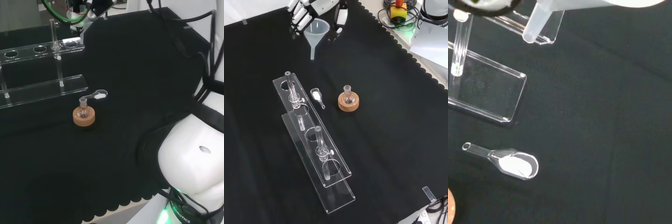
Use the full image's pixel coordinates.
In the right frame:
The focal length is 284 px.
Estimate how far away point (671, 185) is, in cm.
53.4
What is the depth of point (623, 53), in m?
0.640
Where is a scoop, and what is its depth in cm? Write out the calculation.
Location: (506, 161)
Edge pixels: (462, 145), (538, 171)
Apparent size = √((538 − 462)² + (171 − 145)²) = 80 px
Physical size ≈ 11.0 cm
Depth = focal length × physical size ÷ apparent size = 284 × 11.0 ÷ 80 = 39.0 cm
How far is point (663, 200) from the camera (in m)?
0.510
